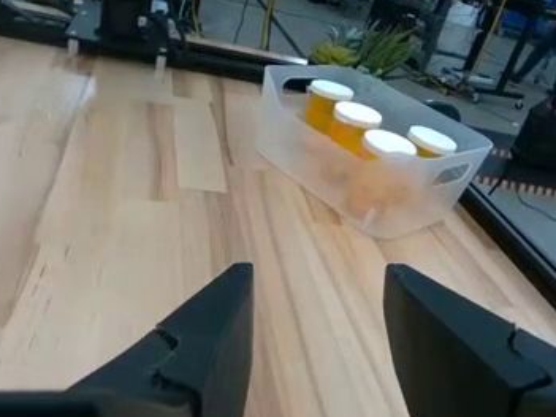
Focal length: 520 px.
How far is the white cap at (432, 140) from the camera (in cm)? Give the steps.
Real span ≈ 4.6 cm
Endpoints: (408, 130), (455, 150)
Span in the image = √((455 - 408)² + (150 - 130)²) = 51 px
Distance from the camera = focal length · real span / span in the image = 520 · 4.6 / 51 = 46.9 cm
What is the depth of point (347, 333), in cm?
32.1
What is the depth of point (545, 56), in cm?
452.3
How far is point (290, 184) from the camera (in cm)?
47.5
